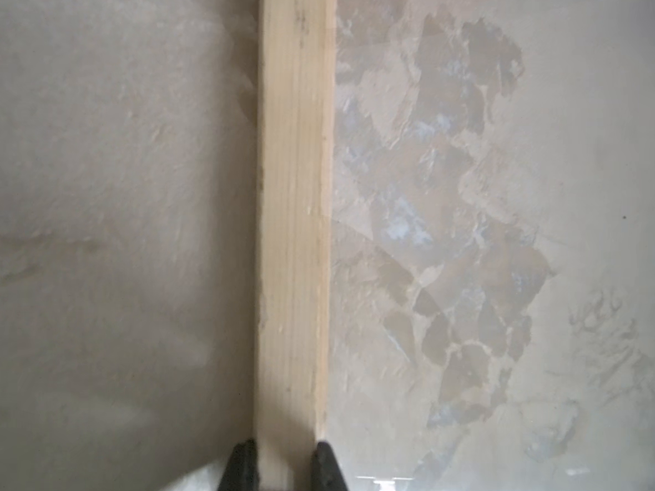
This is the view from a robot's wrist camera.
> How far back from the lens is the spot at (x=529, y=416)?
18.2 cm
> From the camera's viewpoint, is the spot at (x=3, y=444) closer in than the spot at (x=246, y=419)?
yes
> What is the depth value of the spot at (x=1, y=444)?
6.8 cm
